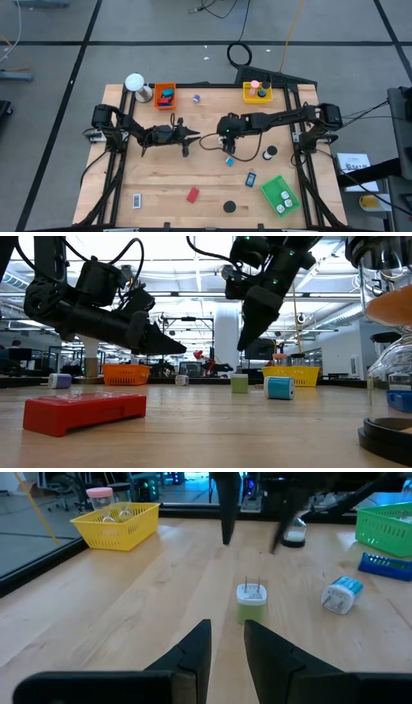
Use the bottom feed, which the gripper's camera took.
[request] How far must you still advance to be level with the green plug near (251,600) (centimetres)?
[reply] Looks like 9 cm.
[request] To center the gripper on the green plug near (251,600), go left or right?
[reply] Right.
